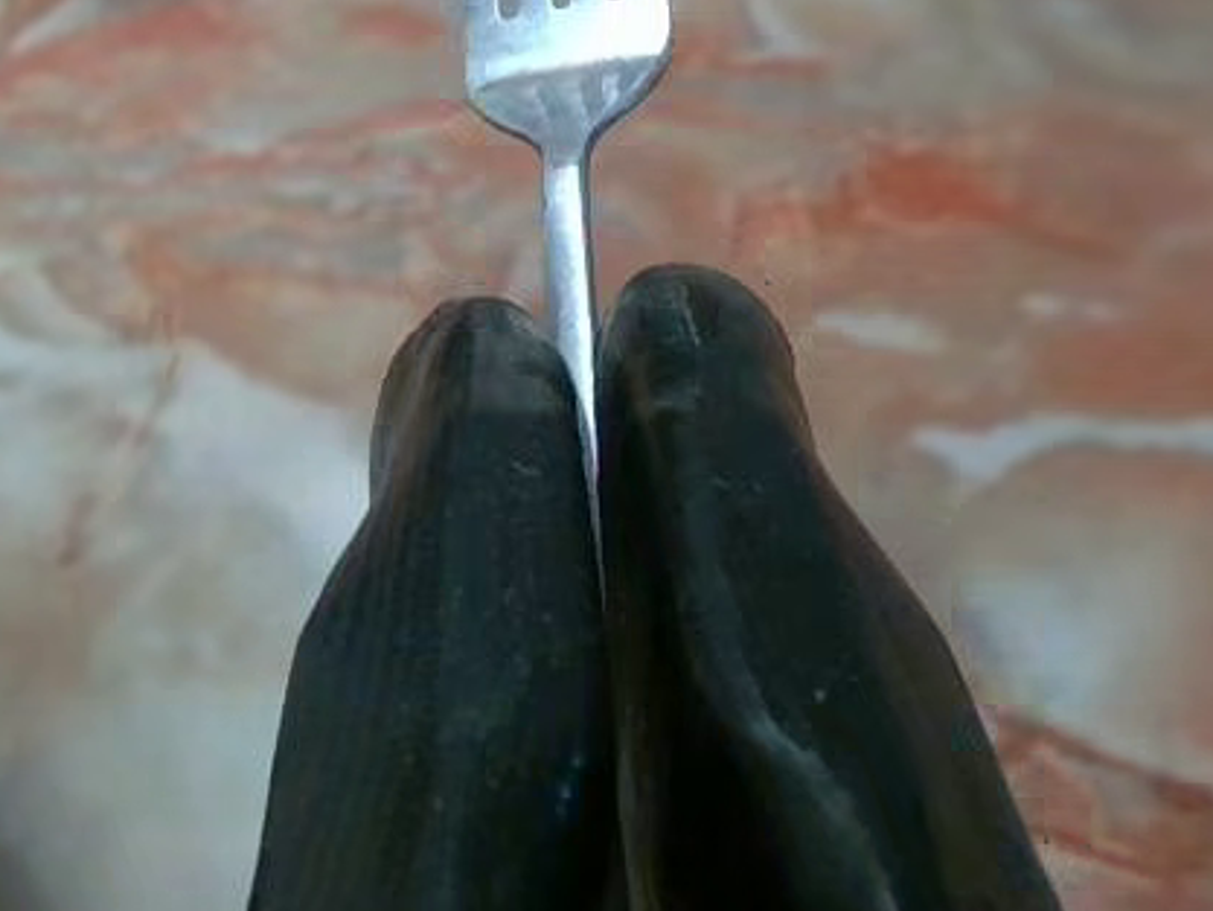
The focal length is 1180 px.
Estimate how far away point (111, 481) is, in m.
0.187
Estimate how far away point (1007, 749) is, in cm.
15.3
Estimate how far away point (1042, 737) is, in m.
0.154
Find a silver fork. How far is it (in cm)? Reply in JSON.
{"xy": [565, 65], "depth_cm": 12.8}
